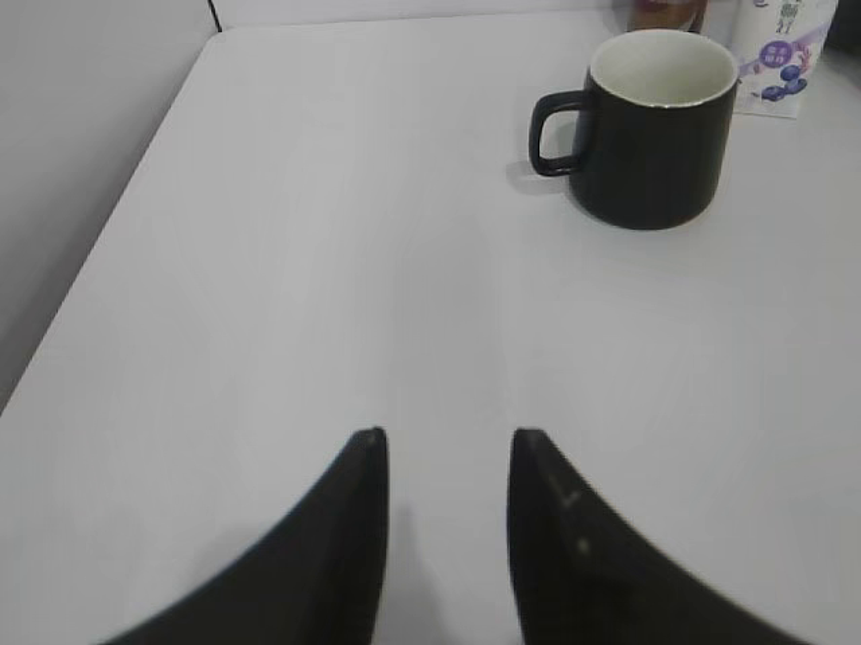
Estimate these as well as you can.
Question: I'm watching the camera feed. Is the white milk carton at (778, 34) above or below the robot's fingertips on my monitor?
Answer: above

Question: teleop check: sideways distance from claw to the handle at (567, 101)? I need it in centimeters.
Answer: 7.4 cm right

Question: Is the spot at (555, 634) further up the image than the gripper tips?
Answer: no

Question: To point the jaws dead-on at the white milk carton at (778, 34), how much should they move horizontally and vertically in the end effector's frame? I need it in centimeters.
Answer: 21.9 cm right, then 7.8 cm up

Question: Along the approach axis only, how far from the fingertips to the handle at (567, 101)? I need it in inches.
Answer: approximately 11.5 in

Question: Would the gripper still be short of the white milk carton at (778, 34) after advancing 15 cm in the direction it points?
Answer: yes

